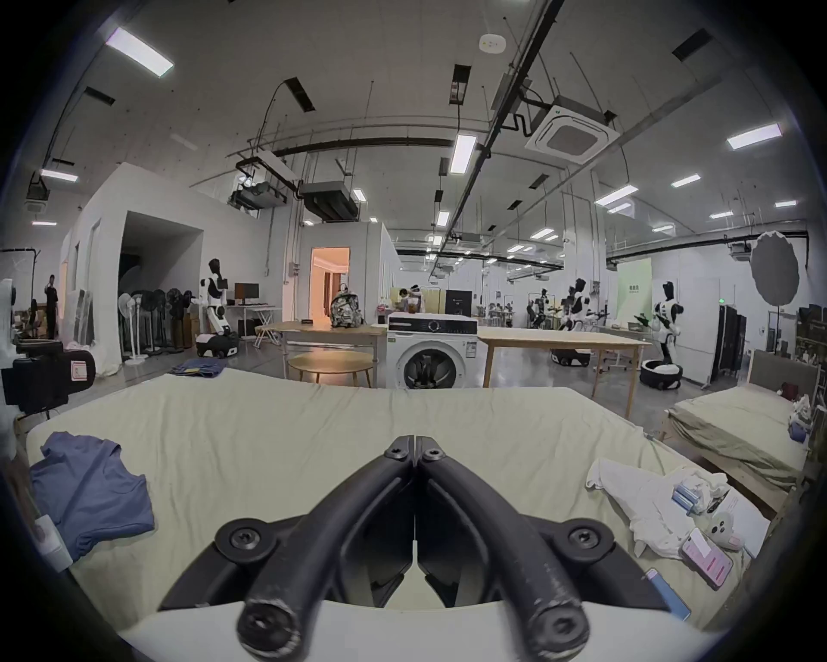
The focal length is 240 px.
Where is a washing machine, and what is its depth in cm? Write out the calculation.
Pixel: (432, 350)
Opposite edges: (386, 350), (476, 352)
Size in pixels = sqrt((476 - 386)^2 + (352 - 350)^2) = 90 px
Real size ≈ 58.6 cm
Depth = focal length * real size / size in pixels = 240 * 58.6 / 90 = 156.3 cm
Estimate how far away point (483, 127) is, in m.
3.914
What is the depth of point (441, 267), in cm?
798.7
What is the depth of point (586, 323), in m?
3.656
